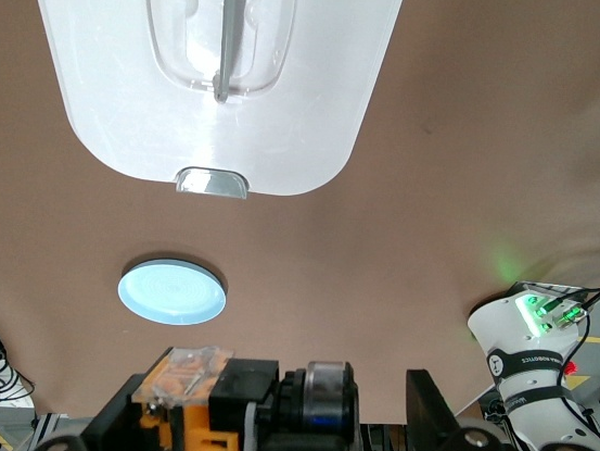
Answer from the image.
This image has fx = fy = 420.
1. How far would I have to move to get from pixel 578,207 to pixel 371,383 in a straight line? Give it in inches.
Around 26.9 in, point to point.
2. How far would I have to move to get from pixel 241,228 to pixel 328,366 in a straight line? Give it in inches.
Around 20.9 in, point to point.
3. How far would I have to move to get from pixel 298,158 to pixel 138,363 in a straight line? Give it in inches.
Around 31.4 in, point to point.
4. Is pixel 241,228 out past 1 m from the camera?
No
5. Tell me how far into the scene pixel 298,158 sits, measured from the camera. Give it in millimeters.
Around 371 mm.
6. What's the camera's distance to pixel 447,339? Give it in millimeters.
About 940 mm.
